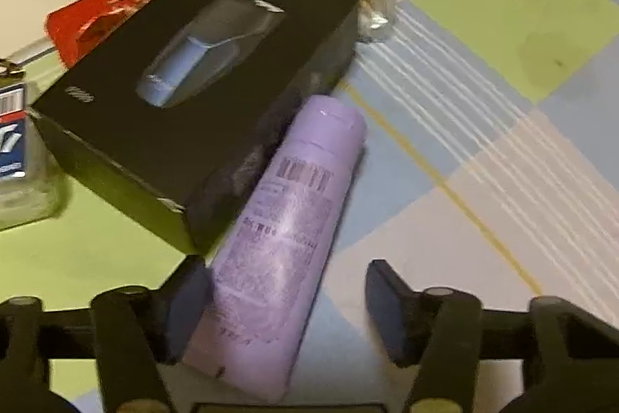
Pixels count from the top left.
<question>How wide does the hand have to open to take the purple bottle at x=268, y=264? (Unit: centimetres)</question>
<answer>3.4 centimetres.</answer>
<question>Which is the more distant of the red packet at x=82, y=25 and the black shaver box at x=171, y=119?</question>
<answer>The red packet.</answer>
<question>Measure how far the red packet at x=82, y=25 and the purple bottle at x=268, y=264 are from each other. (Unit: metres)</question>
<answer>0.155 metres.</answer>
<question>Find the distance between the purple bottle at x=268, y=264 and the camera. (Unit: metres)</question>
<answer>0.161 metres.</answer>
